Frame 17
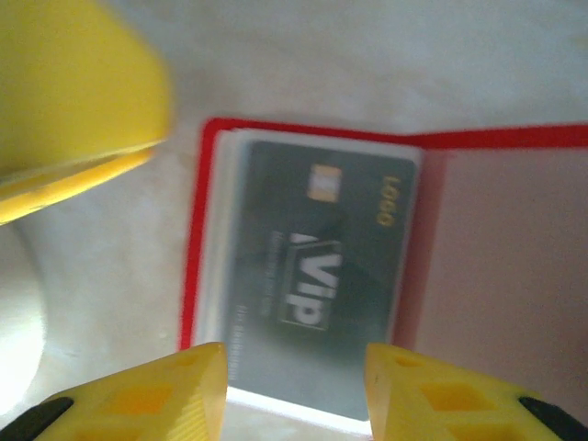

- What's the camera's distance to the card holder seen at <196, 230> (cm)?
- 14.3 centimeters
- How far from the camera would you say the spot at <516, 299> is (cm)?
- 11.9 centimeters
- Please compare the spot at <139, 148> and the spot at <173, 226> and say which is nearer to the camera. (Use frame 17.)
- the spot at <139, 148>
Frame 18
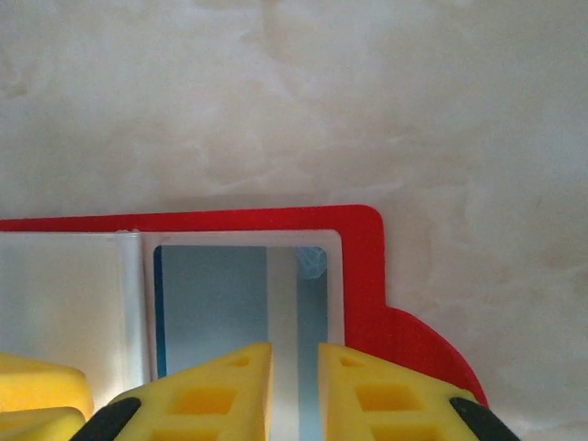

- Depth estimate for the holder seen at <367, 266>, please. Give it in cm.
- 10.1 centimeters
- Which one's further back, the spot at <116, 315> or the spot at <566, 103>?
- the spot at <116, 315>
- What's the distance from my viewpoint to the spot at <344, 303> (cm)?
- 10.2 centimeters
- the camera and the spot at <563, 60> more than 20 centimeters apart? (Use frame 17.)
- no
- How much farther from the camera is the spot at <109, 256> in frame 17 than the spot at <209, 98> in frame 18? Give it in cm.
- 4.0 centimeters
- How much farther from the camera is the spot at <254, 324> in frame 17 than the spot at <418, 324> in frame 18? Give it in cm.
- 3.9 centimeters
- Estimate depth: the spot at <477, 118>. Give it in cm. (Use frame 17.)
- 12.0 centimeters
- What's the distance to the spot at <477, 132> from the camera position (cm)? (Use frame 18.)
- 9.5 centimeters
